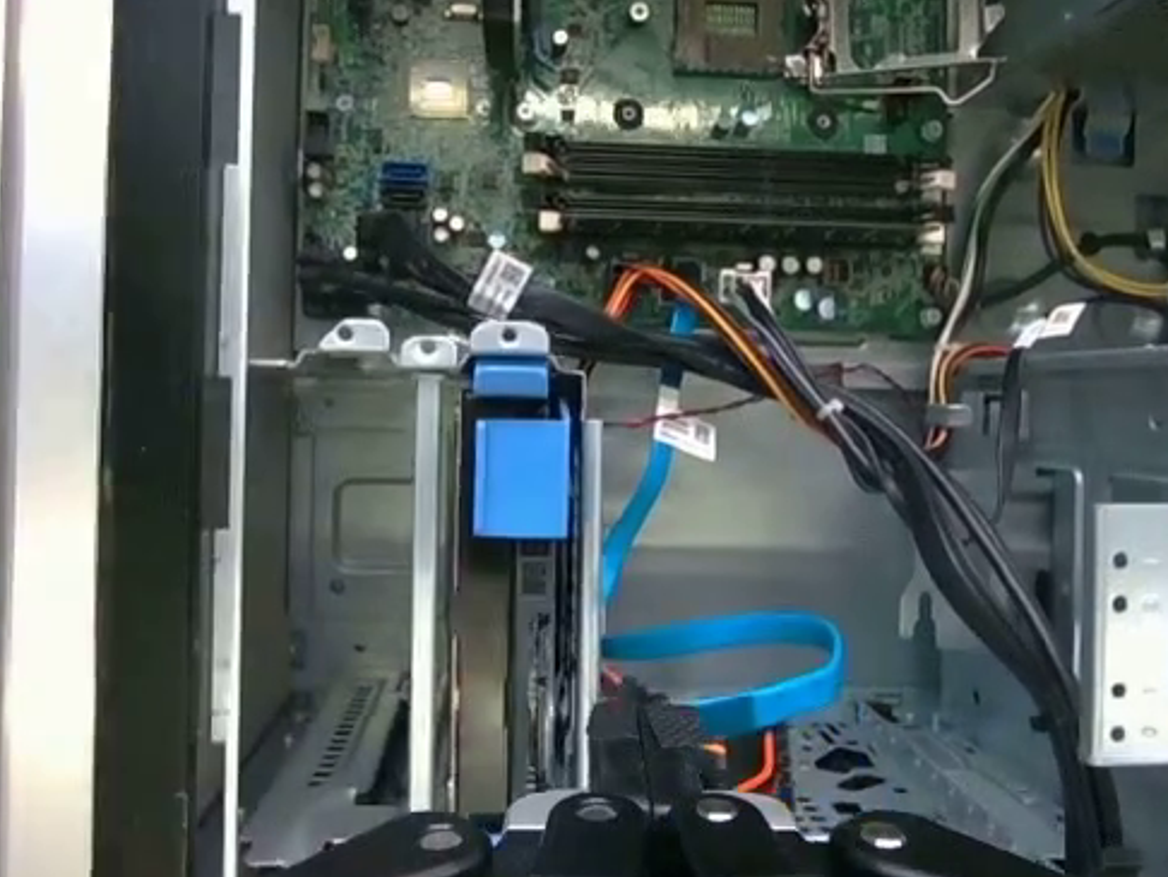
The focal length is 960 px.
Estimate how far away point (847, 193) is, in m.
0.358
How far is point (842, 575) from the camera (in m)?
0.380
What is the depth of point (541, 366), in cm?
21.4
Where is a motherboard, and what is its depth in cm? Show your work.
Pixel: (666, 27)
Edge pixels: (305, 46), (980, 70)
Apparent size = sqrt((980 - 305)**2 + (70 - 46)**2) = 675 px
Real size ~ 24.6 cm
Distance from the camera = focal length * real size / apparent size = 960 * 24.6 / 675 = 35.0 cm
